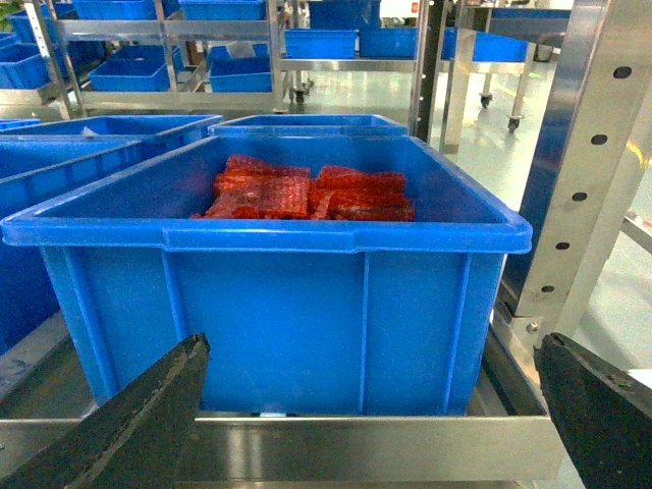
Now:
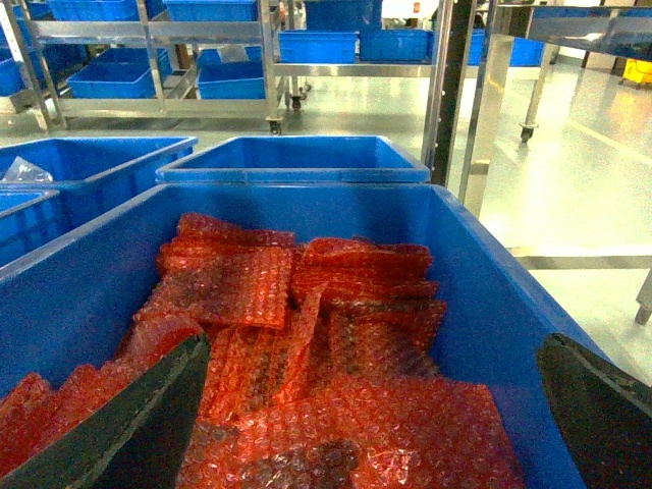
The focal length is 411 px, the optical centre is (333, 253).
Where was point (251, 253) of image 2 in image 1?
[280, 179]
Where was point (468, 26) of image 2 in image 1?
[441, 23]
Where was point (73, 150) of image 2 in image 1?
[119, 126]
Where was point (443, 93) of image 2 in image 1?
[423, 75]
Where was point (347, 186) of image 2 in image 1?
[347, 138]
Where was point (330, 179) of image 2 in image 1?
[335, 133]
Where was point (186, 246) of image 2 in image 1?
[234, 175]
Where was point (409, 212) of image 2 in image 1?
[392, 157]
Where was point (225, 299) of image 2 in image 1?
[266, 201]
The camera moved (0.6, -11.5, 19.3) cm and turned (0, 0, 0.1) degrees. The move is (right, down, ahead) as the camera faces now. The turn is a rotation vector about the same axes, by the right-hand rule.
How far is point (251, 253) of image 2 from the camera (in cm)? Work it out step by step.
Match in image 1: (280, 179)
Lens distortion: small
Corrected for the turn = (280, 179) rotated by (0, 0, -0.1) degrees = (280, 179)
Shift in y = 179 - 253 = -74 px
Pixels from centre = 179 - 253 = -74 px
Depth = (focal length × move down - pixels from centre × move ahead) / shift = (411 × (-11.5) - (-74) × 19.3) / (-74) = (-4726.5 - (-1428.2)) / (-74) = -3298.3 / (-74) = 44.6 cm
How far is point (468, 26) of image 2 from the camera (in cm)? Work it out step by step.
Match in image 1: (441, 23)
Lens distortion: small
Corrected for the turn = (441, 23) rotated by (0, 0, -0.1) degrees = (441, 23)
Shift in x = 441 - 468 = -27 px
Pixels from centre = 441 - 333 = 108 px
Depth = (focal length × move right - pixels from centre × move ahead) / shift = (411 × 0.6 - 108 × 19.3) / (-27) = (246.6 - 2084.4) / (-27) = -1837.8 / (-27) = 68.1 cm
